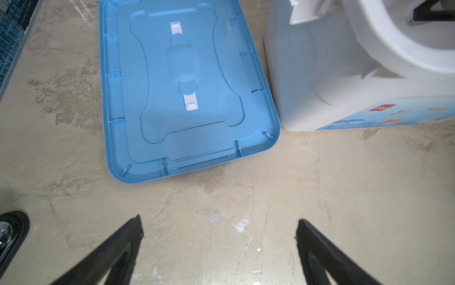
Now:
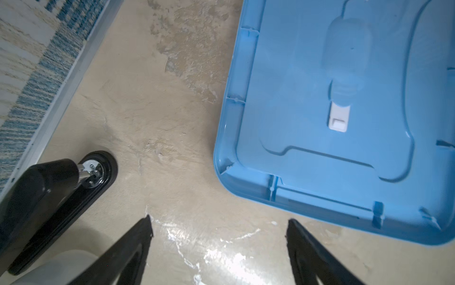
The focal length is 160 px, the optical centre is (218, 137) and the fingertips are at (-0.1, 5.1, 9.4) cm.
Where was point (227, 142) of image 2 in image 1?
[121, 152]
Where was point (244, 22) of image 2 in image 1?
[108, 70]
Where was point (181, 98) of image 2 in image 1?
[75, 138]
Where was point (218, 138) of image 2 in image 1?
[109, 151]
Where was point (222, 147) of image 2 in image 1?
[119, 157]
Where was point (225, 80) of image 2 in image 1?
[104, 111]
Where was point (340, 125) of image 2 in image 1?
[192, 105]
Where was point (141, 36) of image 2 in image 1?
[28, 107]
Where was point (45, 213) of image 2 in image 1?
out of view
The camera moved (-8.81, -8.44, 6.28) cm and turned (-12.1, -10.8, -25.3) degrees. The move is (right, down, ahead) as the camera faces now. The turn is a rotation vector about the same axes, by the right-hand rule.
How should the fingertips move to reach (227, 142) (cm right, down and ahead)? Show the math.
Match in image 1: (121, 152)
Lens distortion: small
With the camera's turn undone = (121, 152) rotated by (12.1, 10.8, 25.3) degrees = (165, 85)
Parallax in x = 165 - 227 = -62 px
Pixels from centre = 165 - 218 = -53 px
Depth = (focal length * move right - pixels from centre * move ahead) / parallax = (160 * (-8.81) - (-53) * 6.28) / (-62) = (-1409.6 - (-332.84)) / (-62) = -1076.76 / (-62) = 17.4 cm
Right of the camera = (x - centre x) * depth / focal length = (227 - 218) * 17.4 / 160 = 1.0 cm
Down from the camera = (y - centre y) * depth / focal length = (142 - 137) * 17.4 / 160 = 0.5 cm
From the fingertips = (right, down, depth) - fingertips = (1.0, 0.5, 17.4) - (-0.1, 5.1, 9.4) = (1.1, -4.6, 8.0) cm
Between the fingers? no
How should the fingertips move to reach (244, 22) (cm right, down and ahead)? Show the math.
Match in image 1: (108, 70)
Lens distortion: small
With the camera's turn undone = (108, 70) rotated by (12.1, 10.8, 25.3) degrees = (182, -3)
Parallax in x = 182 - 244 = -62 px
Pixels from centre = 182 - 218 = -36 px
Depth = (focal length * move right - pixels from centre * move ahead) / parallax = (160 * (-8.81) - (-36) * 6.28) / (-62) = (-1409.6 - (-226.08)) / (-62) = -1183.52 / (-62) = 19.1 cm
Right of the camera: about 3.1 cm
Down from the camera: about -12.9 cm
From the fingertips = (right, down, depth) - fingertips = (3.1, -12.9, 19.1) - (-0.1, 5.1, 9.4) = (3.2, -18.0, 9.7) cm
Between the fingers? no
